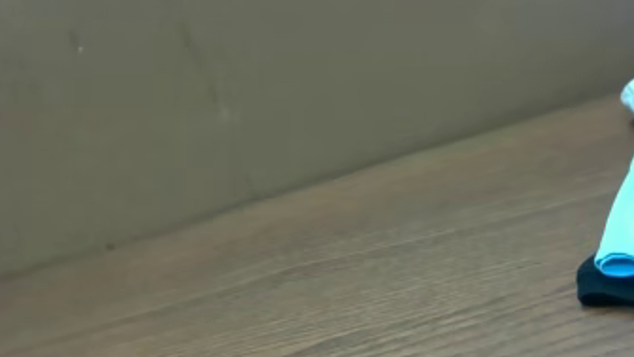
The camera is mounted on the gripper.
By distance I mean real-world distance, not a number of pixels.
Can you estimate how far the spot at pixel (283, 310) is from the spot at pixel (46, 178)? Close to 33.3 cm.
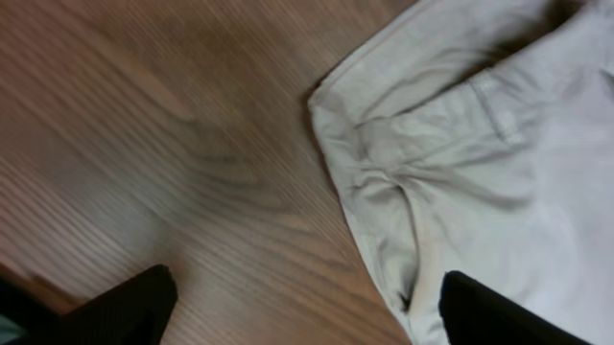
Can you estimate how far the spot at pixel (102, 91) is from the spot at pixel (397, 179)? Close to 23.9 cm.
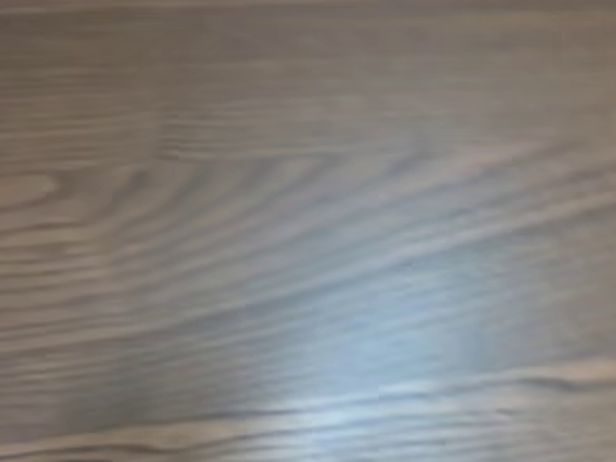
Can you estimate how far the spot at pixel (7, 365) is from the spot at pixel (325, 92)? Close to 20.2 cm.
